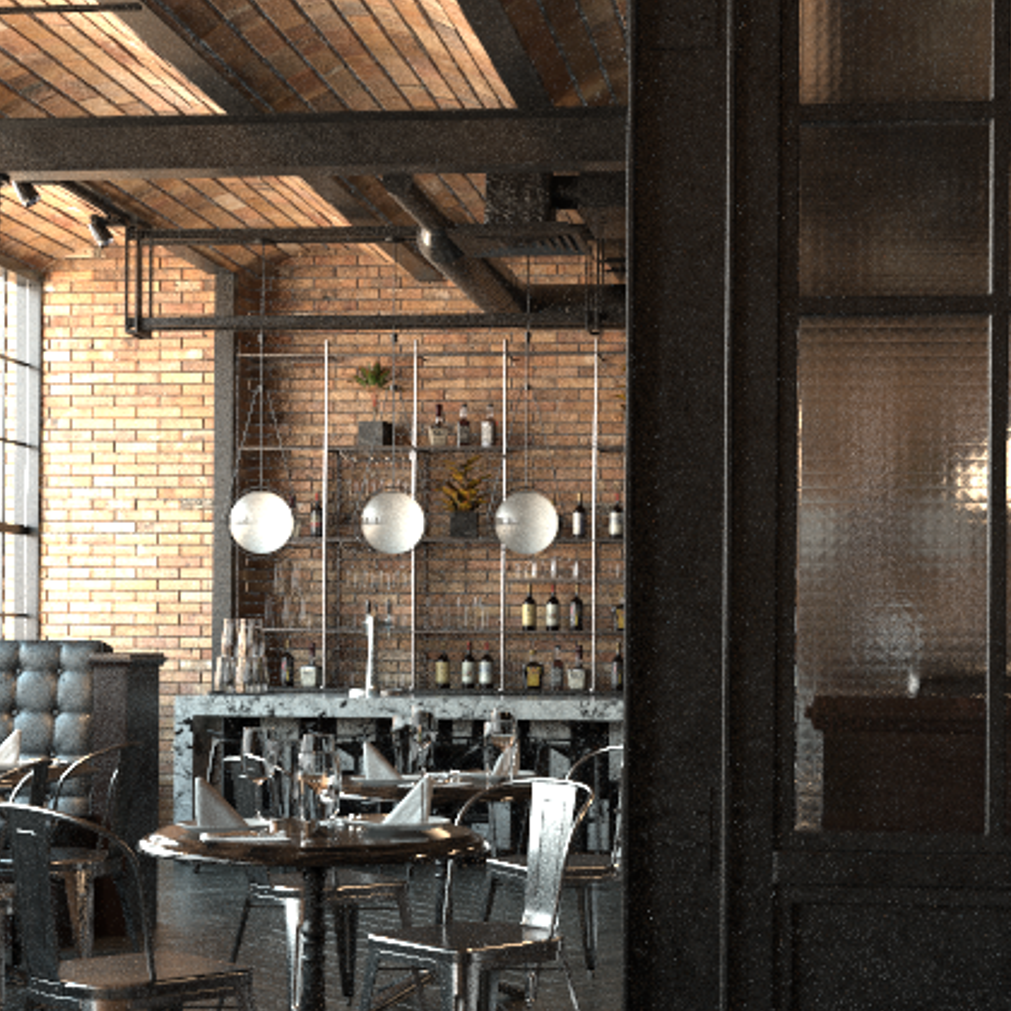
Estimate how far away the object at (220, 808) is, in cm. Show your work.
Edges: (192, 778), (271, 827)
Physical span ~ 22.9 cm
Span in pixels = sqrt((271 - 192)**2 + (827 - 778)**2) = 93 px
Focal length ~ 2130 px
Distance = focal length * physical span / span in pixels = 2130 * 22.9 / 93 = 524.5 cm
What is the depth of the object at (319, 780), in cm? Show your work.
Edges: (318, 731), (318, 821)
Physical span ~ 21.6 cm
Span in pixels = 821 - 731 = 90 px
Distance = focal length * physical span / span in pixels = 2130 * 21.6 / 90 = 511.2 cm
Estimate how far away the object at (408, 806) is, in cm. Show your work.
Edges: (437, 775), (390, 825)
Physical span ~ 17.2 cm
Span in pixels = sqrt((437 - 390)**2 + (825 - 775)**2) = 69 px
Distance = focal length * physical span / span in pixels = 2130 * 17.2 / 69 = 531.0 cm
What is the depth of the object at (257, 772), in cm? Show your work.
Edges: (254, 728), (254, 817)
Physical span ~ 22.5 cm
Span in pixels = 817 - 728 = 89 px
Distance = focal length * physical span / span in pixels = 2130 * 22.5 / 89 = 538.5 cm
